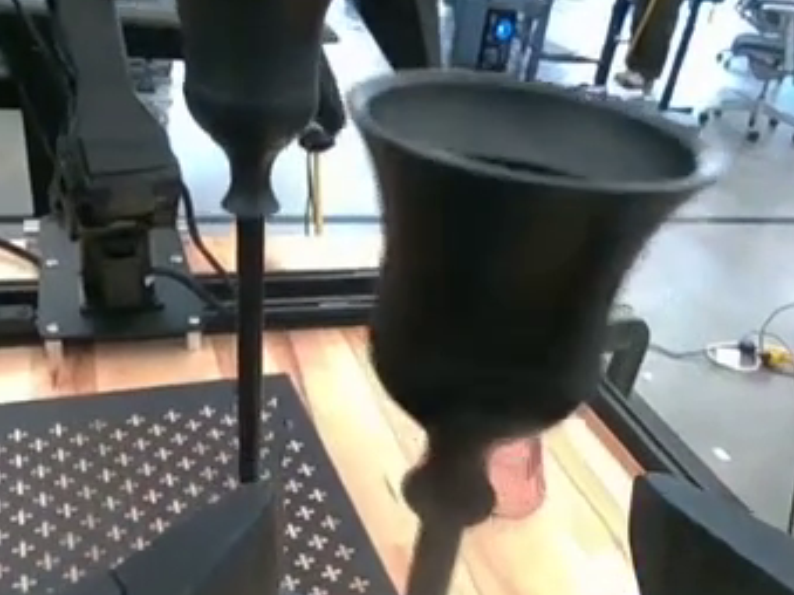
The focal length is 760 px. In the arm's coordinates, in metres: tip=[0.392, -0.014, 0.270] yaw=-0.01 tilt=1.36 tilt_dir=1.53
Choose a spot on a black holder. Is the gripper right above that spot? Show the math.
Black holder: at (525, 209)
Spot straight below the gripper: (466, 505)
Gap right in the image ~ -0.005 m (measured parallel to the ground, though from here the point appears right of the landing spot)
Gap up in the image ~ -0.013 m (measured parallel to the ground, though from here the point appears above the landing spot)
Image right, in the arm's axes = (cos(yaw), sin(yaw)) = (cos(-0.01), sin(-0.01)) = (1.000, -0.010)
Image up, in the arm's axes = (-sin(yaw), cos(yaw)) = (0.010, 1.000)
Move = gap right * image right + gap up * image up = -0.005 * (1.000, -0.010) + (-0.013) * (0.010, 1.000) = (-0.005, -0.013) m
New position = tip + move = (0.392, -0.014) + (-0.005, -0.013) = (0.387, -0.027) m
Length of the move = sqrt((-0.005)**2 + (-0.013)**2) = 0.014 m
Lined up (within 0.02 m)? 0.014 < 0.02, so yes
